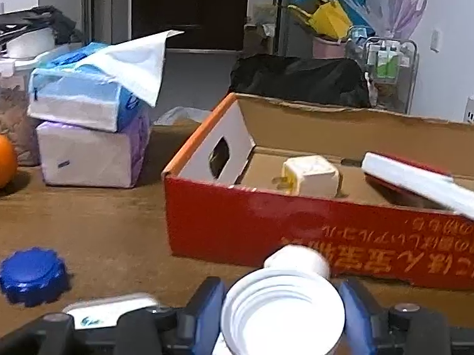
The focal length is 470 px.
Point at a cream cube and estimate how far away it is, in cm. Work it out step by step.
Position in the image: (312, 175)
Edges: (281, 172), (340, 179)
Size in pixels = √((340 - 281)² + (179 - 172)²) = 59 px
Physical size ≈ 5.7 cm
Distance from the camera = focal length × physical size / size in pixels = 470 × 5.7 / 59 = 45.4 cm
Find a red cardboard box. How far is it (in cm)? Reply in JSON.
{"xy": [350, 251], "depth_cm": 33.2}
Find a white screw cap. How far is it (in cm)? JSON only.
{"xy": [284, 329], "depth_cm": 13.4}
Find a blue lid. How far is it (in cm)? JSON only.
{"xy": [31, 277], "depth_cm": 28.6}
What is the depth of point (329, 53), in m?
2.54
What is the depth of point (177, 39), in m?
4.48
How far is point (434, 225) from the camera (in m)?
0.31
